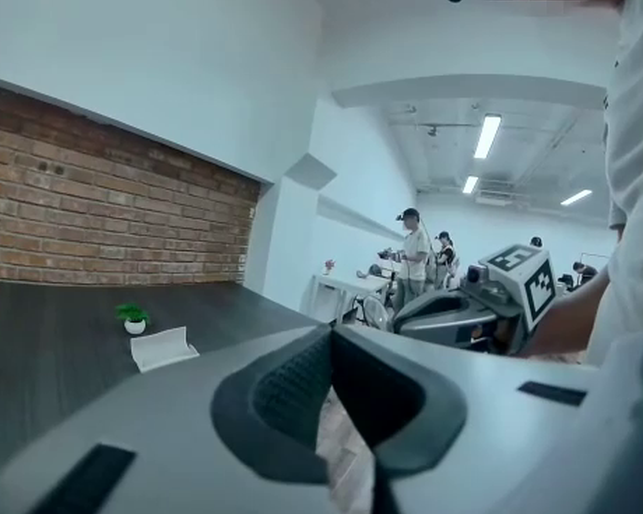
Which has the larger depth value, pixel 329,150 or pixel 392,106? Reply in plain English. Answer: It's pixel 392,106.
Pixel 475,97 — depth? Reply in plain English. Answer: Somewhere near 0.88m.
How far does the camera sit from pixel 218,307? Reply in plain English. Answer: Pixel 218,307 sits about 0.88m away.
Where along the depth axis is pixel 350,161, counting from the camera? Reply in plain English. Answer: I'd estimate 1.97m.
